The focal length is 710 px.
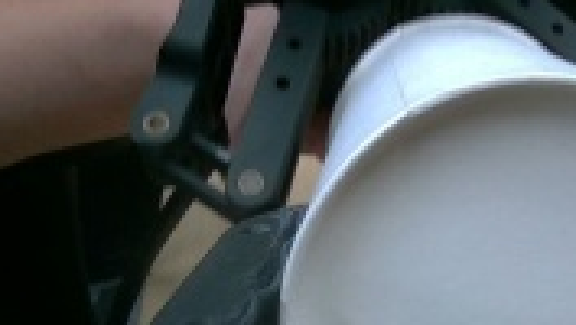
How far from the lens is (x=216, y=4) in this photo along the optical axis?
17.7 centimetres

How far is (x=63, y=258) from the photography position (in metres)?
0.430

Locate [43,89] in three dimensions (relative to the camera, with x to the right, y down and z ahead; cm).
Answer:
(-9.9, -3.0, 33.0)

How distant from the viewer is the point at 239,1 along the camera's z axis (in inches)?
7.42

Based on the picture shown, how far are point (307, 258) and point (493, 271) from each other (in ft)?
0.069

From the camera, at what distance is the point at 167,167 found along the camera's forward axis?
0.558ft

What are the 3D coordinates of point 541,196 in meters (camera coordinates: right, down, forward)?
(0.028, 0.004, 0.075)

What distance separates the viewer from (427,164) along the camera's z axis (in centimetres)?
7.7

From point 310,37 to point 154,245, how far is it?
0.275 metres

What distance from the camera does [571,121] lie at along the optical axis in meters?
0.074

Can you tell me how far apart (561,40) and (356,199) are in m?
0.127

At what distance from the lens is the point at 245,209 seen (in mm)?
159

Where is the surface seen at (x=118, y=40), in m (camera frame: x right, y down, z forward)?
(-0.066, -0.049, 0.314)

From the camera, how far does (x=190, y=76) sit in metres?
0.173

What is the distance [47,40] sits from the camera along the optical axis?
32.5 centimetres
